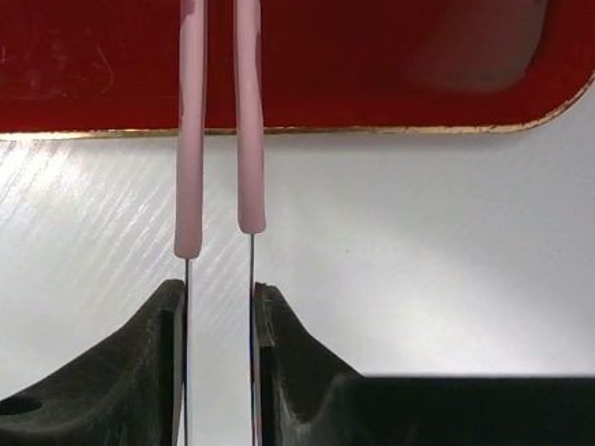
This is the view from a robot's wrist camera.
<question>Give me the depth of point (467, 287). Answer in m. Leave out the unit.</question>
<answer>0.253</answer>
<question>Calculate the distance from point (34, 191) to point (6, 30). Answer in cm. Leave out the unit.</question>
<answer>5.6</answer>
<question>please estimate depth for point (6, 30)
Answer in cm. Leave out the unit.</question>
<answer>18.0</answer>
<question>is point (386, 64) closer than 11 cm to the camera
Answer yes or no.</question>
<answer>no</answer>
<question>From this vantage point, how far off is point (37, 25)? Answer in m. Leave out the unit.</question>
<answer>0.181</answer>
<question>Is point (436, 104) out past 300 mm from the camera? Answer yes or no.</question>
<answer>no</answer>
